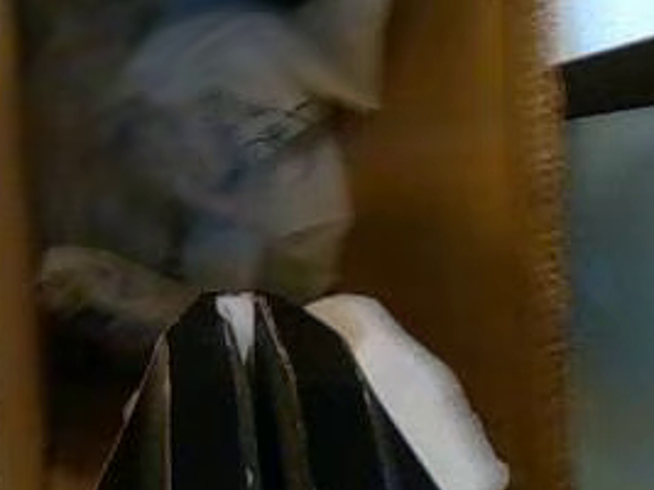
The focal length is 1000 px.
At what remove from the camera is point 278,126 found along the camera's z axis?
47.9 centimetres

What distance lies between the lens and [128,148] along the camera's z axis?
46.9 cm

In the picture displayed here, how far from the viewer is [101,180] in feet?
1.54

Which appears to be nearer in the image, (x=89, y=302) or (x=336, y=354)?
(x=336, y=354)

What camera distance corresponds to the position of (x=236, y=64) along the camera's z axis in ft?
1.54

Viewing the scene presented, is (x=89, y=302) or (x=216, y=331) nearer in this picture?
(x=216, y=331)

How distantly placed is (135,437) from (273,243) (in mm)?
410

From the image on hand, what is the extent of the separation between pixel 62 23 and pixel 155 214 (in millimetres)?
101

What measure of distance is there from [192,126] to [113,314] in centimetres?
9.7

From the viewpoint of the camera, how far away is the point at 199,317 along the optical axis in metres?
0.10

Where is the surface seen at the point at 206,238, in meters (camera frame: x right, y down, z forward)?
(-0.059, -0.003, 0.487)

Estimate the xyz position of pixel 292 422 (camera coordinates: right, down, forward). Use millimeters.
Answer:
(-3, 15, 85)

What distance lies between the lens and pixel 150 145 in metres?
0.47

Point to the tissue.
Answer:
[420,403]

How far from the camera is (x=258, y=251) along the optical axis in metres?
0.49

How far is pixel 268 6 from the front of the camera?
1.488ft

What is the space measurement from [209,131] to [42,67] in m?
0.08
